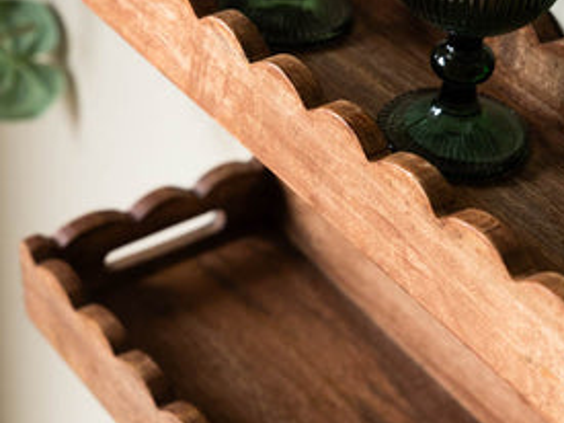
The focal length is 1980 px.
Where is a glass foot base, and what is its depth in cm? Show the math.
Position in the image: (456, 136)
Opposite edges: (378, 118), (526, 152)
Apparent size = sqrt((526 - 378)^2 + (152 - 118)^2) = 152 px
Actual size ≈ 6.2 cm
Distance = focal length * actual size / apparent size = 1980 * 6.2 / 152 = 80.8 cm
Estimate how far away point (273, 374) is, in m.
0.941
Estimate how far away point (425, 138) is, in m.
0.809
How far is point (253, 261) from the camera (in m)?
1.023
